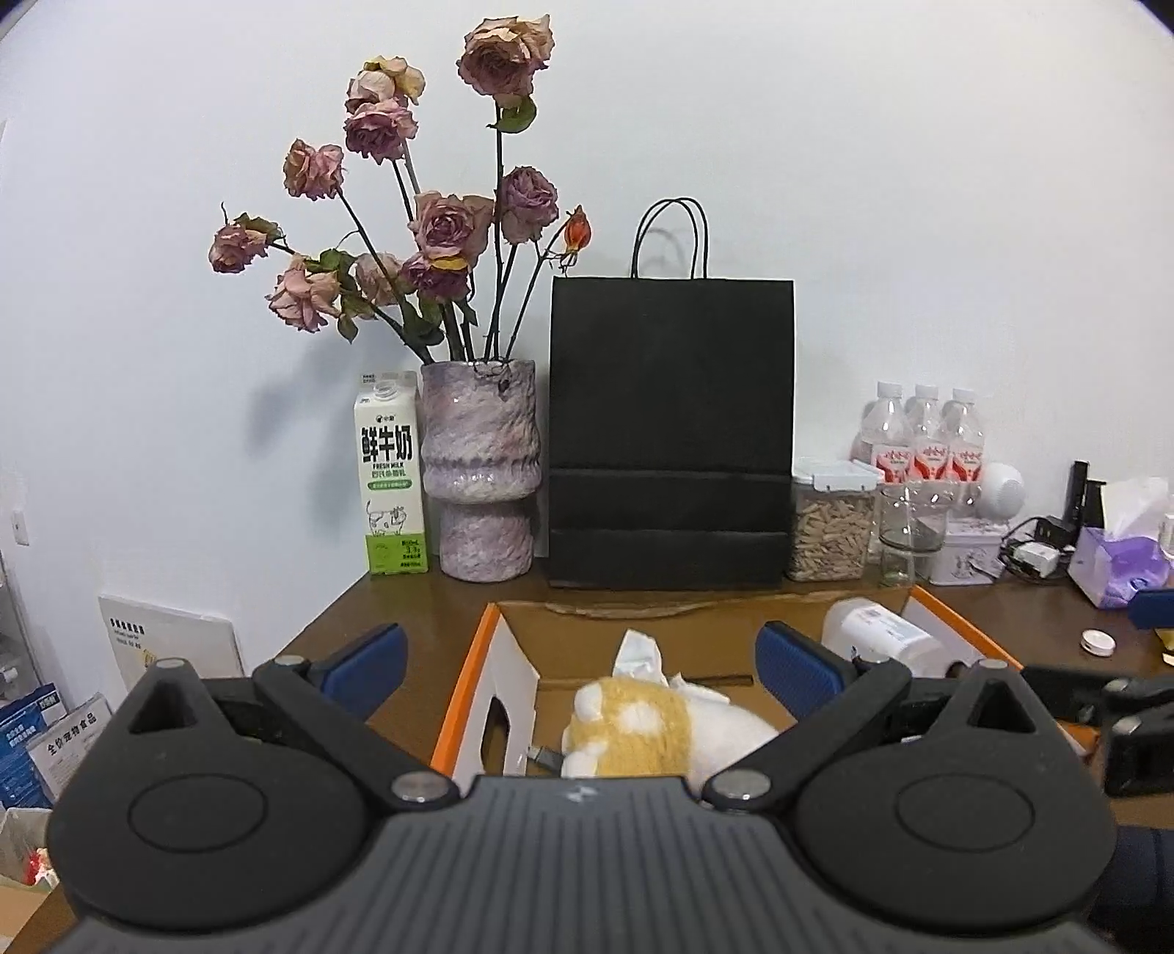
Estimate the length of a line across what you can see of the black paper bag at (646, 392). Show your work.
Real span ≈ 25.0 cm
Opposite edges: (550, 392), (792, 394)
Apparent span = √((792 − 550)² + (394 − 392)²) = 242 px
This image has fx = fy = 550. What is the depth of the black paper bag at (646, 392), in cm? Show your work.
Depth = focal length × real span ÷ apparent span = 550 × 25.0 ÷ 242 = 56.8 cm
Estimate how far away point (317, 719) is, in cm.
7.2
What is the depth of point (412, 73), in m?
0.393
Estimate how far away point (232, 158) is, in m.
0.611
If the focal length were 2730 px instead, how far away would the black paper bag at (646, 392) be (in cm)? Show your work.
Depth = focal length × real span ÷ apparent span = 2730 × 25.0 ÷ 242 = 282.0 cm
